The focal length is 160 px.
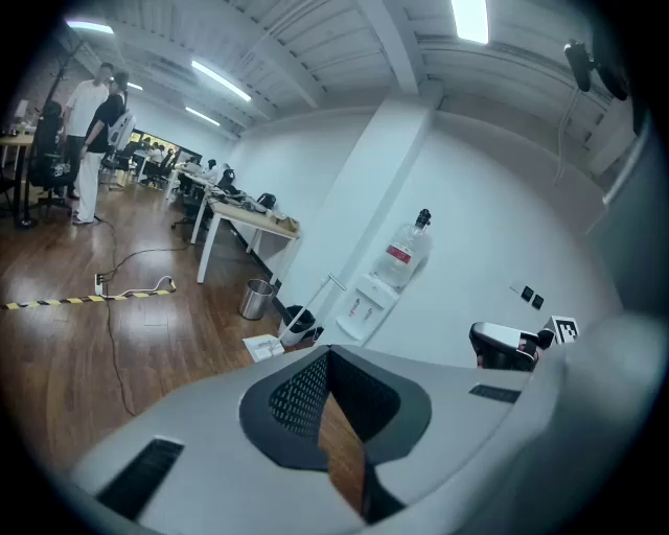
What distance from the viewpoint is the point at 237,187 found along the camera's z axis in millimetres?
3308

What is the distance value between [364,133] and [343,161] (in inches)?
17.68

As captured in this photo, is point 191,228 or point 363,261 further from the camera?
point 191,228

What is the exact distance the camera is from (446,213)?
42.10 inches

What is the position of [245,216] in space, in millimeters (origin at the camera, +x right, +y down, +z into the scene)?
(-815, -442, 1371)

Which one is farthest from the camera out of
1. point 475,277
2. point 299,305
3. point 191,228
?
point 191,228

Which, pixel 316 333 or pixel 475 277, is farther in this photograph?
pixel 316 333

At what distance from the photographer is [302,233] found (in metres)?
1.883

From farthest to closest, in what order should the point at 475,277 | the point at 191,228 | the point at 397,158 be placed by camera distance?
the point at 191,228 → the point at 397,158 → the point at 475,277

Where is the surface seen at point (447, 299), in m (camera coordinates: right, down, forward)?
(0.880, 0.274, 1.006)

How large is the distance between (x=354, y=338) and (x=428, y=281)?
0.703m

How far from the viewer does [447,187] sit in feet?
3.512

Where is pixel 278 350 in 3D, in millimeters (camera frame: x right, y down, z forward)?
(-394, 669, 1076)

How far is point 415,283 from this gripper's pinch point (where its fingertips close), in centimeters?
124.0

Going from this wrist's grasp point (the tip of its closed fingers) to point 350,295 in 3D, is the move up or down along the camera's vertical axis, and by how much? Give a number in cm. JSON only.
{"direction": "down", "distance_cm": 18.6}

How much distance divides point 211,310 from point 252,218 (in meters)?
0.936

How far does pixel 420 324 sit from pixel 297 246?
154.0cm

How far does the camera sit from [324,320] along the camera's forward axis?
4.996ft

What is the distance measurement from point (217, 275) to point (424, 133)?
8.430 ft

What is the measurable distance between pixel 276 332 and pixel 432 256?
145.6 centimetres

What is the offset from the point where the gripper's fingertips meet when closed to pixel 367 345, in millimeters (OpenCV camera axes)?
(321, 681, 1176)

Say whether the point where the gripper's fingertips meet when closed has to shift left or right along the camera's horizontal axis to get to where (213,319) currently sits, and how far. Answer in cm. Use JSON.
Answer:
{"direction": "left", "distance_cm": 92.5}

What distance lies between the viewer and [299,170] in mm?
2093

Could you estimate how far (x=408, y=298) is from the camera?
1.166m

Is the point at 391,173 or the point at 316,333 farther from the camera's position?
the point at 316,333

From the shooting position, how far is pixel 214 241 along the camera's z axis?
2.171 meters

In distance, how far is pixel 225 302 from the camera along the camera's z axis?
4.149ft
